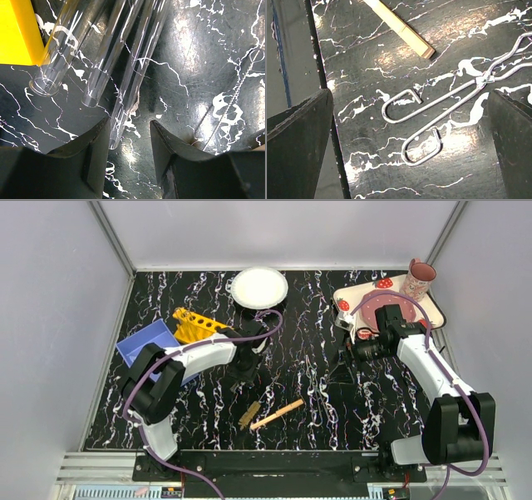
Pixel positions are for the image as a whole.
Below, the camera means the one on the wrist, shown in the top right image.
how far till the fingertips are even with the wooden stick located at [391, 20]
A: 0.110 m
B: 0.157 m
B
Do I correct left or right to get aligned with the wooden stick located at [391, 20]?
A: left
B: right
A
